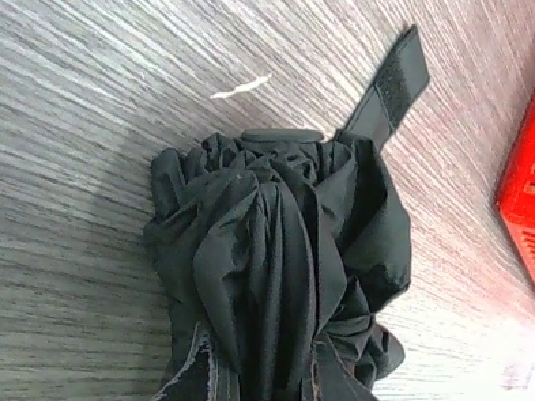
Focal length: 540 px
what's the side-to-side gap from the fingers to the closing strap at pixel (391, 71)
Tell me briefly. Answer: 4.9 centimetres to the right to line up with the closing strap at pixel (391, 71).
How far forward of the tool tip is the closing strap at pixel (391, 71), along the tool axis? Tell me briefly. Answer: It's 11.9 centimetres.
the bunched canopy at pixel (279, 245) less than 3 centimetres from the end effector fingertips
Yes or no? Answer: No
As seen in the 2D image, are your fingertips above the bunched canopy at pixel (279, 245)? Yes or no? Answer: No.
